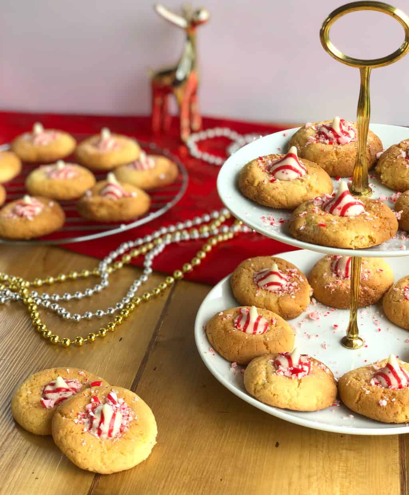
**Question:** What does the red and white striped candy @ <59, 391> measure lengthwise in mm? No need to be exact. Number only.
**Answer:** 28

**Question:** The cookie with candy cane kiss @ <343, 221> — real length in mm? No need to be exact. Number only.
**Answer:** 64

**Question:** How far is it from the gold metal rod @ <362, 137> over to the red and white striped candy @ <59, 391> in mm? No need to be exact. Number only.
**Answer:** 255

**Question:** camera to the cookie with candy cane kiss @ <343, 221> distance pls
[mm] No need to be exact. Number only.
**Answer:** 618

